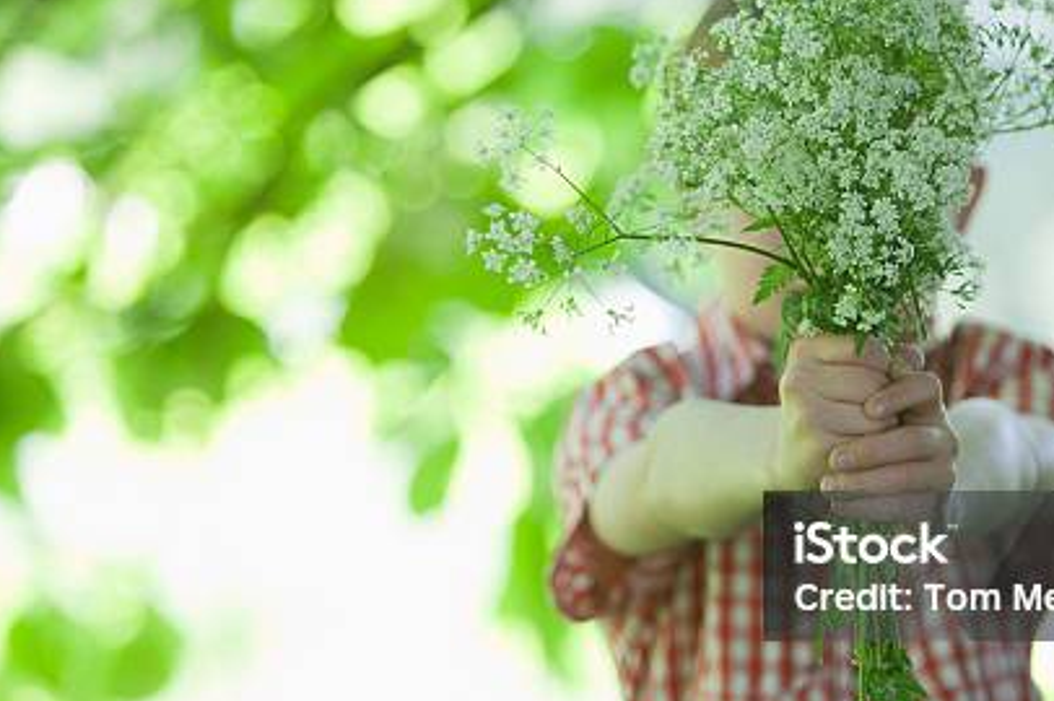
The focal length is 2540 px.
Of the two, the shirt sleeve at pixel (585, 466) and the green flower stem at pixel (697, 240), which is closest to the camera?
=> green flower stem
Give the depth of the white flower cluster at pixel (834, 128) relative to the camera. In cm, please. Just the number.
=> 110.4
